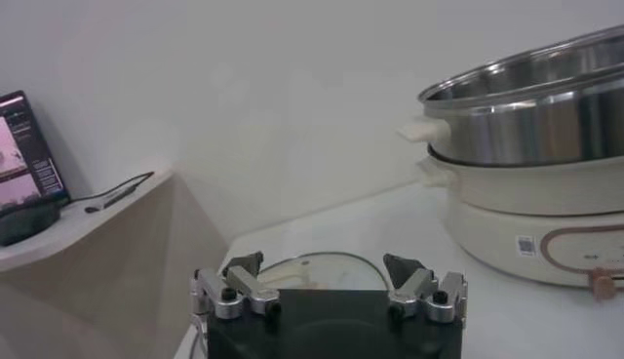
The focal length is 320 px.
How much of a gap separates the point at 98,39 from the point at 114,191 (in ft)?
1.04

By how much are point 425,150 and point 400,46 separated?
0.22 meters

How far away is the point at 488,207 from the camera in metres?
0.36

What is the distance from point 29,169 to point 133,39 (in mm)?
373

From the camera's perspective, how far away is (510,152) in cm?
31.1

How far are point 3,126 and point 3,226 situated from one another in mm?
315

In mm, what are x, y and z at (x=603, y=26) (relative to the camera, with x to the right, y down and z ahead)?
(543, -288, 598)

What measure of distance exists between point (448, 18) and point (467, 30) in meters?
0.05

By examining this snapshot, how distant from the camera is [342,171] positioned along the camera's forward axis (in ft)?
2.35

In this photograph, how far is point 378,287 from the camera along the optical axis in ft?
1.45

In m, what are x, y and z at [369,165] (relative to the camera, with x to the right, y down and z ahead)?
(0.123, -0.034, 0.711)

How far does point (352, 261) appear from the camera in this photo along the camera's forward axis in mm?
516

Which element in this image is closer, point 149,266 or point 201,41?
point 201,41

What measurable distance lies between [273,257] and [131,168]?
40.2 cm

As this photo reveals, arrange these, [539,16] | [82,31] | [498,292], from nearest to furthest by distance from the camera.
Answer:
[498,292], [539,16], [82,31]

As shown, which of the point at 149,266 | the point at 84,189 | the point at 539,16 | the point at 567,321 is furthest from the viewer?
the point at 149,266

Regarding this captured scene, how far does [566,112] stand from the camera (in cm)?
27.2

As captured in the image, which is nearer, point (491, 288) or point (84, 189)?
point (491, 288)

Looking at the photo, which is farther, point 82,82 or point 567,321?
point 82,82

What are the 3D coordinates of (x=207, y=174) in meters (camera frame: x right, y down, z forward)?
(-0.243, -0.015, 0.732)

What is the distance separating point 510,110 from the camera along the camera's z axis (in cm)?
29.6

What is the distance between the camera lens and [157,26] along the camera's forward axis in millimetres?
644

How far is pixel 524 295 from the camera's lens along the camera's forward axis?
35.3 centimetres
